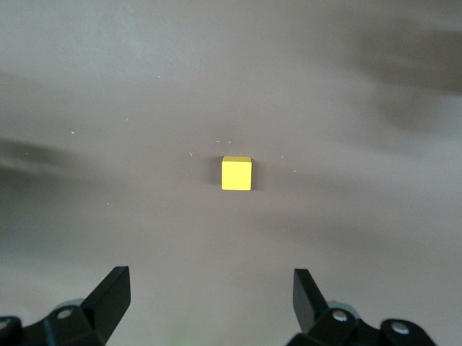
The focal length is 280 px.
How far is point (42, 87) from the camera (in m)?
0.490
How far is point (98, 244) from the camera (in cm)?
56.5
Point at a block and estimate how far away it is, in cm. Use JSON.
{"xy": [237, 174], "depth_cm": 46.6}
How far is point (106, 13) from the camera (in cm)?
45.6
